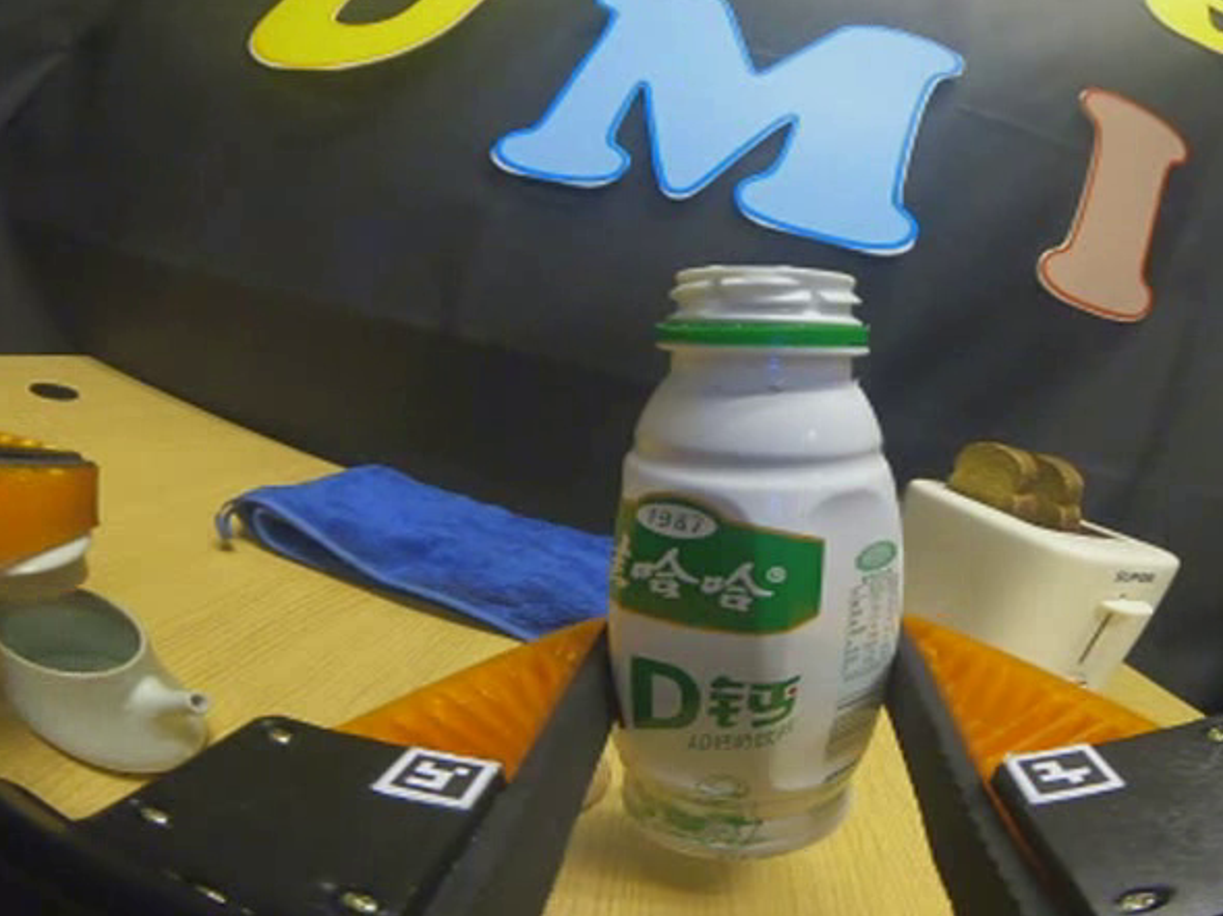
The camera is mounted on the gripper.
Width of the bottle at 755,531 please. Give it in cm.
Close to 5.4 centimeters.
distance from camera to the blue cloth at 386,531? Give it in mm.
That's 314 millimeters.
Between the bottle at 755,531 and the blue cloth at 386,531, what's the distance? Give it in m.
Roughly 0.288 meters in a straight line.
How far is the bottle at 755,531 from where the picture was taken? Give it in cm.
About 10.1 centimeters.
